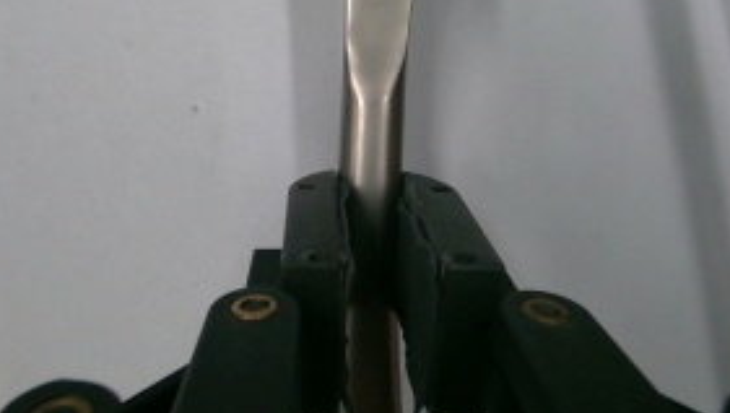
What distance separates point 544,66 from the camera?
12.7 centimetres

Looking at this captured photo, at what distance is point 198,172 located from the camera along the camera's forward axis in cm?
12.0

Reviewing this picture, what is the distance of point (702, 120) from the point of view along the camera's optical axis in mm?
130

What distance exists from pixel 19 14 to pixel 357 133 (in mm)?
86

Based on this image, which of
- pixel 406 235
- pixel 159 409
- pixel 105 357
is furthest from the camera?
pixel 105 357

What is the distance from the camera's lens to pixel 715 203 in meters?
0.13

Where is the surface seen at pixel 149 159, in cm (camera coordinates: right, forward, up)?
(-4.7, 12.0, 1.0)

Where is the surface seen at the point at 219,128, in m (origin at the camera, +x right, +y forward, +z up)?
(-0.032, 0.121, 0.017)

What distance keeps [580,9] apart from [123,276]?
4.59 inches

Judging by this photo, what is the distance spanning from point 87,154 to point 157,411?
0.08m

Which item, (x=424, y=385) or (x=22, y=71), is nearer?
(x=424, y=385)

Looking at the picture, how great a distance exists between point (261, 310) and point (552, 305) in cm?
3.6

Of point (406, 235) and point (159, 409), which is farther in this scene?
point (406, 235)

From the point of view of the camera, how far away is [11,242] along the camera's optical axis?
11.7 centimetres

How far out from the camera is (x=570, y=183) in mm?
127

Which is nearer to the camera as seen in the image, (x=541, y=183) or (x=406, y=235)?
(x=406, y=235)

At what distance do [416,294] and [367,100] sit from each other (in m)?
0.03

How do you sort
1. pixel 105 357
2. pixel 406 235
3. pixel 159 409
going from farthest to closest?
pixel 105 357 > pixel 406 235 > pixel 159 409

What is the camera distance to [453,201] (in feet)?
0.30

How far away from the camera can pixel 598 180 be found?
5.02 inches

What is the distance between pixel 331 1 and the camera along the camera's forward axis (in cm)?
12.4

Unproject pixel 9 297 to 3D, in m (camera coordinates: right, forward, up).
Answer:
(-0.077, 0.116, -0.020)
